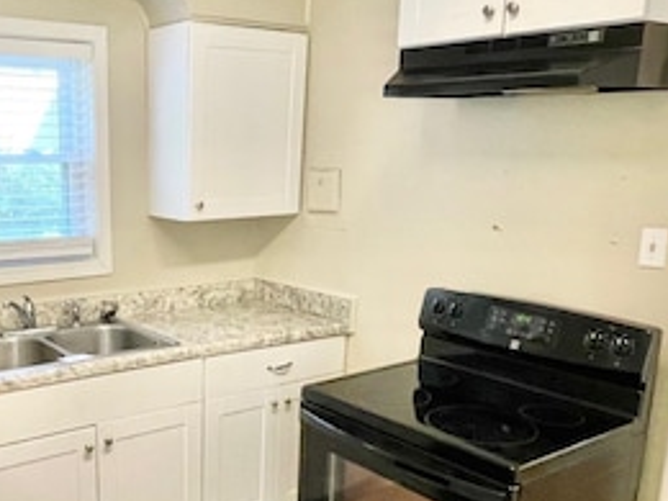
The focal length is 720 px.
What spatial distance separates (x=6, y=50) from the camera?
2.60 metres

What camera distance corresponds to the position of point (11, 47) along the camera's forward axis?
8.58 feet

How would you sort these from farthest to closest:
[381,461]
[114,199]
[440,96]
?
[114,199]
[440,96]
[381,461]

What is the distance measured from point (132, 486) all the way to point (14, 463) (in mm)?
490

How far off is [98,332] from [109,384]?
52 cm

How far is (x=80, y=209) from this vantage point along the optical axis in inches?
114

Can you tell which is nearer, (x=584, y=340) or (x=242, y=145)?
(x=584, y=340)

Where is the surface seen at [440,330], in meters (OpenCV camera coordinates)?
(0.35, 0.30, 2.70)

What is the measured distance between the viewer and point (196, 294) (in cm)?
329

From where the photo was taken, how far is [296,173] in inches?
129

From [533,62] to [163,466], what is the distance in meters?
1.79

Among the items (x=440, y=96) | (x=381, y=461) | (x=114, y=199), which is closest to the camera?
(x=381, y=461)

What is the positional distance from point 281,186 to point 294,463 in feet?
3.96

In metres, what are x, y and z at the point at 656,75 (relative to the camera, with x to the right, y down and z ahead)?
(0.79, -0.44, 2.14)

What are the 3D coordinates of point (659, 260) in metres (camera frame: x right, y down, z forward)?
(0.89, 0.05, 2.33)

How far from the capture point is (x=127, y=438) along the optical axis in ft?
7.98

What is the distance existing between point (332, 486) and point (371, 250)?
3.71 feet

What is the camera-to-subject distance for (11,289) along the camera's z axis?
2.67 meters

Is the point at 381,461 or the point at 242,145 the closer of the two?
the point at 381,461

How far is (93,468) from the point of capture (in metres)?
2.35

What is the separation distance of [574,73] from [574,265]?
63 centimetres

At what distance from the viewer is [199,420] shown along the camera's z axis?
8.70 feet

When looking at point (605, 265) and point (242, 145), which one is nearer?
point (605, 265)
